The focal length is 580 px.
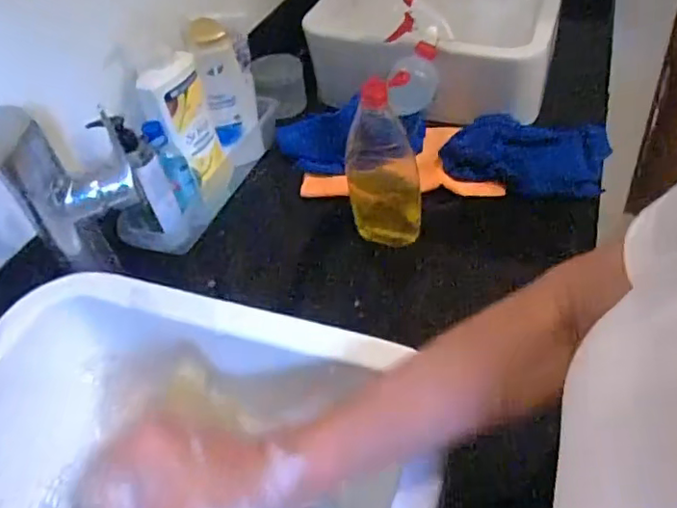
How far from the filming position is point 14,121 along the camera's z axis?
48.7cm

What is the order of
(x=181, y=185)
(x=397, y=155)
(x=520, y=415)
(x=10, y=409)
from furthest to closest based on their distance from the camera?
(x=181, y=185) → (x=397, y=155) → (x=10, y=409) → (x=520, y=415)

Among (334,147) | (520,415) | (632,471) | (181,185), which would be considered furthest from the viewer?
(334,147)

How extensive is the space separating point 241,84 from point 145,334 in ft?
1.37

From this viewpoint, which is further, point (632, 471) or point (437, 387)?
point (437, 387)

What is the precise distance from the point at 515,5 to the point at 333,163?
524 millimetres

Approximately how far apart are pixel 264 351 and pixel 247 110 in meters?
0.45

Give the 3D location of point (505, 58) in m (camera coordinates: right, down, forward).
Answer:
(0.239, -0.282, 0.785)

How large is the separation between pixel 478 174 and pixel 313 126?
26.8 centimetres

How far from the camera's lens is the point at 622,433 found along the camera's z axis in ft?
0.77

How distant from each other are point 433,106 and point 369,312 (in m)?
0.32

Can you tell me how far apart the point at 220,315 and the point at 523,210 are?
1.479 ft

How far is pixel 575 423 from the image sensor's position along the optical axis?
10.70 inches

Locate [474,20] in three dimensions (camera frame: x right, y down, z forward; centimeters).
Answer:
(26.3, -45.5, 106.1)

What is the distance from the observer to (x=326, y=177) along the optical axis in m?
0.83

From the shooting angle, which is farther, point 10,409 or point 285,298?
point 285,298

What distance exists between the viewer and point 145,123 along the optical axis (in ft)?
2.34

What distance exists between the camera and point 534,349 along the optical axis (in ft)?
1.14

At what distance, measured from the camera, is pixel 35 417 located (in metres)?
0.55

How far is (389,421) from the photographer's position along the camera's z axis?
0.36m

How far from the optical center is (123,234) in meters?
0.75

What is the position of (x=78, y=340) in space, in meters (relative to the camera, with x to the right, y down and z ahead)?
(-0.231, 0.075, 0.568)

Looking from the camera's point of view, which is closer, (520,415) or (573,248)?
(520,415)
